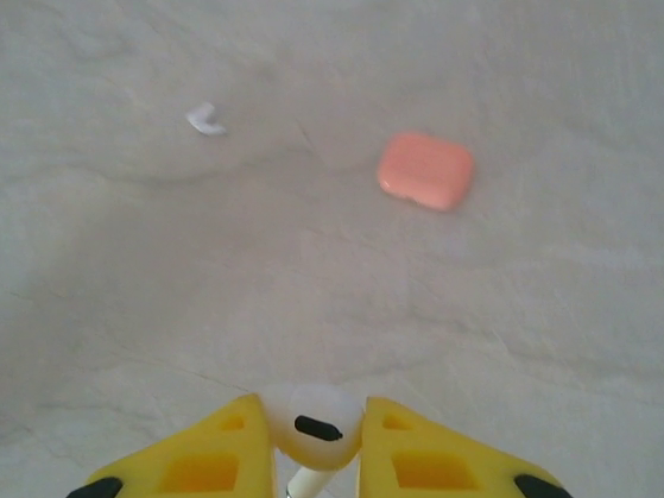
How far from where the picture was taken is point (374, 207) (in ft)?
1.091

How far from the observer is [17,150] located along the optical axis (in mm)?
410

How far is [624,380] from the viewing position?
279 millimetres

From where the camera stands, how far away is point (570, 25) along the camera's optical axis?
0.337m

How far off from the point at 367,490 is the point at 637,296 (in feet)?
0.946

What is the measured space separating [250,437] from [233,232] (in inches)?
11.20

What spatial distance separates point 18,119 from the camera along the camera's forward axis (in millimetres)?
419

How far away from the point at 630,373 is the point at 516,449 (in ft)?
0.261

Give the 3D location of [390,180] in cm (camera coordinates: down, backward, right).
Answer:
(-4.7, -31.9, 3.9)

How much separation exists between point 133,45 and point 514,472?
0.456 m

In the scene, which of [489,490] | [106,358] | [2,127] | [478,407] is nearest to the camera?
[489,490]

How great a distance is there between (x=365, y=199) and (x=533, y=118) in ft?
0.417

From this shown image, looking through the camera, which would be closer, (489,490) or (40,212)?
(489,490)

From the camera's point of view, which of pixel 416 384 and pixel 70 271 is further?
pixel 70 271

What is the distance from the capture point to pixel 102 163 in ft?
1.272

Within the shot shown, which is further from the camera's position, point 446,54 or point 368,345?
point 446,54

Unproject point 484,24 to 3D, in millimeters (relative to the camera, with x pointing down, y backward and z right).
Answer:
(-166, -350, 112)

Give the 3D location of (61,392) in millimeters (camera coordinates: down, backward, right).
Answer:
(110, -345, -208)

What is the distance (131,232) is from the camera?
1.201ft

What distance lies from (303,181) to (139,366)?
0.603ft

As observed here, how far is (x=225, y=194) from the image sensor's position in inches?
14.09

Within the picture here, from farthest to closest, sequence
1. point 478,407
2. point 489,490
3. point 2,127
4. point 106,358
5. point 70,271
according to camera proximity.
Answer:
point 2,127
point 70,271
point 106,358
point 478,407
point 489,490

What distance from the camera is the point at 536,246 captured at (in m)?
0.306
